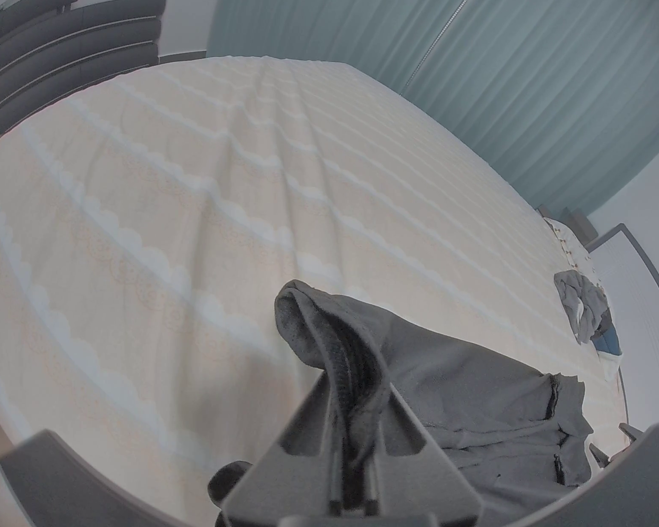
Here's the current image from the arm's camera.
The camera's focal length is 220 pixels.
* **viewer distance to point (296, 216):** 20 cm.
* **3D distance between point (296, 216) and point (204, 438):** 18 cm.
* **point (204, 438) distance from viewpoint:** 9 cm.
* **point (448, 155) or point (534, 225) nearer camera:** Point (448, 155).
